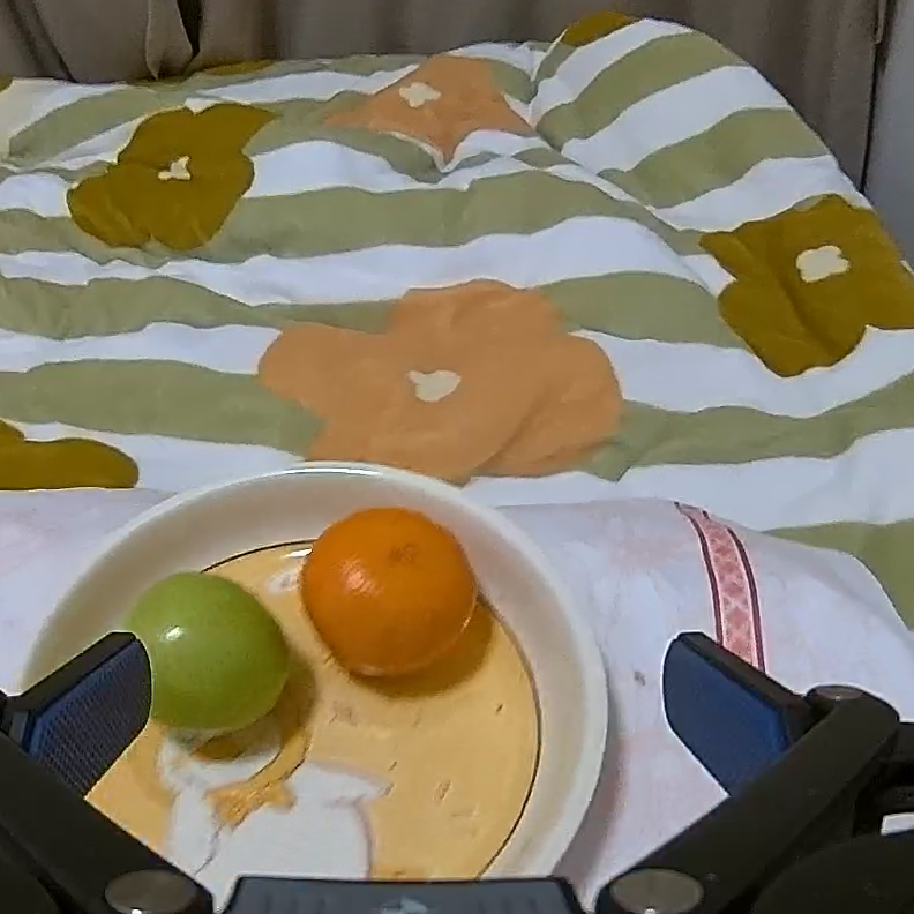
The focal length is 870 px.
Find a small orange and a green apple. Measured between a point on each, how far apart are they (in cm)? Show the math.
Small orange: pixel (384, 586), depth ≈ 27.3 cm
Green apple: pixel (217, 654), depth ≈ 25.5 cm
Offset in the image plane ≈ 5.4 cm
Depth offset = 27.3 − 25.5 = 1.8 cm
Distance = √(offset in the image plane² + depth offset²) = √(5.4² + 1.8²) = 5.7 cm
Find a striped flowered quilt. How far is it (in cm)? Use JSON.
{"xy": [583, 263], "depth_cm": 71.5}
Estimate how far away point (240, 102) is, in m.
0.978
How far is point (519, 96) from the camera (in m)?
1.048
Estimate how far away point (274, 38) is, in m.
1.210
